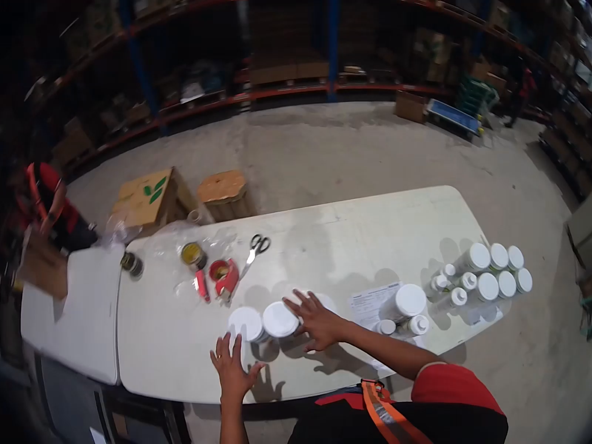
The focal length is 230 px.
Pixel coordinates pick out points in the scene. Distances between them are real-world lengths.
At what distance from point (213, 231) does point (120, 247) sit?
0.586 meters

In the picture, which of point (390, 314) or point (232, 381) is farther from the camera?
point (390, 314)

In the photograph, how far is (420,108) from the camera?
2.396m

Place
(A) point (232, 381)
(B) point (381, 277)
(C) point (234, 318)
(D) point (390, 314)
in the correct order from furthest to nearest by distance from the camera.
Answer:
(B) point (381, 277) > (D) point (390, 314) > (C) point (234, 318) > (A) point (232, 381)

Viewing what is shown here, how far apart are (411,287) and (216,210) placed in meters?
1.206

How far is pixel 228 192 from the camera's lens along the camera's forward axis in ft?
4.435

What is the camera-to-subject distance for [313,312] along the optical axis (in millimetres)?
518

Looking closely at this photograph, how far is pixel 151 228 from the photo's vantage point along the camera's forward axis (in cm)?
99.4

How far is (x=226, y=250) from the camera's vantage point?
0.901 m

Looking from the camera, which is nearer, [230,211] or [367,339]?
[367,339]

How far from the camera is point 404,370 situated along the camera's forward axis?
37.7 cm

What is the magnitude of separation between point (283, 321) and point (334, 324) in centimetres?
14.8

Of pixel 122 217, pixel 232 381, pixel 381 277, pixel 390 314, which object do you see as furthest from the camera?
pixel 122 217

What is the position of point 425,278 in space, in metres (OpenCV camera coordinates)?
(0.498, 0.224, 0.764)

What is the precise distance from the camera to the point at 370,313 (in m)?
0.730

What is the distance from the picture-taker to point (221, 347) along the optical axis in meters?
0.481

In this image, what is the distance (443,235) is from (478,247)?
242 millimetres

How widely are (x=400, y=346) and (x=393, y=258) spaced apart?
1.579 ft

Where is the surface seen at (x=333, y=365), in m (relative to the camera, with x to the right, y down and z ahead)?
(0.114, 0.471, 0.631)

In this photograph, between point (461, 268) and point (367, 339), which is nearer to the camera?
point (367, 339)

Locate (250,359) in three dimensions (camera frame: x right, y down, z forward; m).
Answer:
(-0.163, 0.460, 0.656)

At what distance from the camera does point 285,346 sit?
682 millimetres

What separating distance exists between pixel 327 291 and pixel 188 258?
551mm
